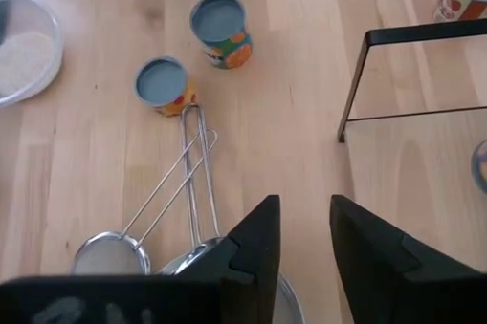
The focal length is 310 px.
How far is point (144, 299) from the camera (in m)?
0.033
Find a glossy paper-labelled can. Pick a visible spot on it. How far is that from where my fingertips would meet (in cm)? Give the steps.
Where the fingertips would meet: at (311, 211), depth ≈ 10.9 cm
Glossy paper-labelled can: at (218, 12), depth ≈ 35.3 cm
Ahead = object depth - fingertip depth = 35.3 - 10.9 = 24.4 cm
Right of the fingertips ≈ -8.2 cm
Down from the fingertips ≈ -18.6 cm
Total distance = sqrt(ahead^2 + right^2 + down^2) = sqrt(24.4^2 + (-8.2)^2 + (-18.6)^2) = 31.8 cm
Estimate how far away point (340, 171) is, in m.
0.349
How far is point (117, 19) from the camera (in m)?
0.429
